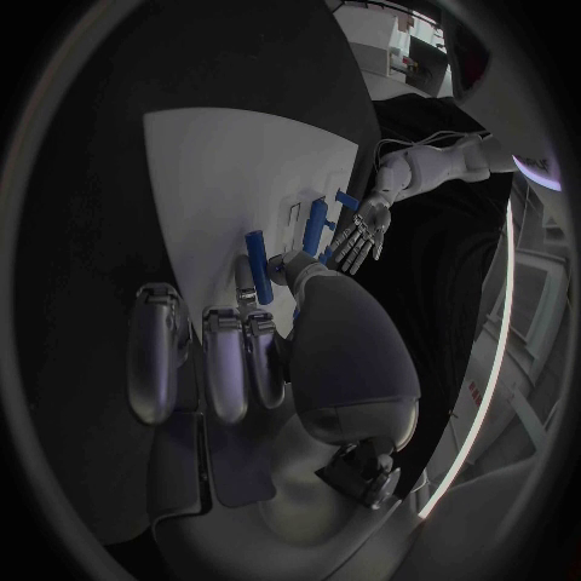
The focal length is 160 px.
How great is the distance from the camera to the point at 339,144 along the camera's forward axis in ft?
0.732

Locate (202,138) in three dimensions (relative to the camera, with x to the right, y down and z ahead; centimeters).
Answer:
(-4.8, -7.0, 7.1)

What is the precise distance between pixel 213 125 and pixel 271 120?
0.177ft

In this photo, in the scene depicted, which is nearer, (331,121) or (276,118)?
(276,118)

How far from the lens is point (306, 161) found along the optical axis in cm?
17.0

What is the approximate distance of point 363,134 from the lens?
0.313 metres

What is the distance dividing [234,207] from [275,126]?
0.066 meters

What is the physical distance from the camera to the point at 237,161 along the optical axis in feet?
0.327

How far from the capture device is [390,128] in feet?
2.801

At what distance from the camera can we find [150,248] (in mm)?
76

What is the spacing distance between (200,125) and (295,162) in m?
0.112

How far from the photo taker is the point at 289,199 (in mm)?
176

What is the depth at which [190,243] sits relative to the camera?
0.320ft

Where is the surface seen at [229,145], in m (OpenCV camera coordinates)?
(-0.038, -0.076, 0.088)

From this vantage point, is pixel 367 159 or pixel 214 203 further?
pixel 367 159

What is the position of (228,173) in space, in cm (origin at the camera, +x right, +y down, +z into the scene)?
(-4.1, -6.5, 9.8)

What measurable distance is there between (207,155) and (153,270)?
0.218 ft

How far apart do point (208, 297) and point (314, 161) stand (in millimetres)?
179

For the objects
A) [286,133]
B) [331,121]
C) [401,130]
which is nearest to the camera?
[286,133]

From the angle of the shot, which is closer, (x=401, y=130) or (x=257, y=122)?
(x=257, y=122)

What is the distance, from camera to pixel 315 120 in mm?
146

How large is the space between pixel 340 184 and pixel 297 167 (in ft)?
0.633

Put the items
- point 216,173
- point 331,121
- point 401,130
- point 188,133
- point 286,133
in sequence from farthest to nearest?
point 401,130
point 331,121
point 286,133
point 216,173
point 188,133
